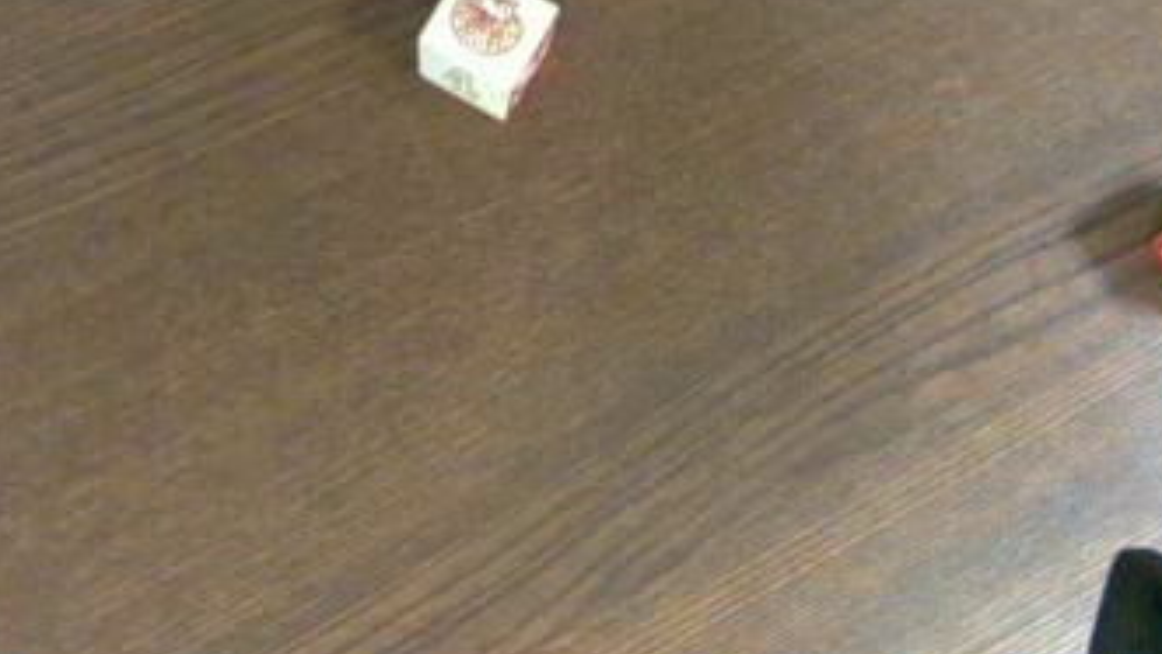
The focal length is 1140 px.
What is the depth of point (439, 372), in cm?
32.9
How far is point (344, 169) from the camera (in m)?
0.341
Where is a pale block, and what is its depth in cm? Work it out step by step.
Pixel: (484, 43)
Edges: (434, 10), (538, 68)
Size in the image = √((538 − 434)² + (68 − 10)²) = 119 px
Actual size ≈ 3.4 cm
Distance = focal length × actual size / size in the image = 1140 × 3.4 / 119 = 32.6 cm
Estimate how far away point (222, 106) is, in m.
0.342
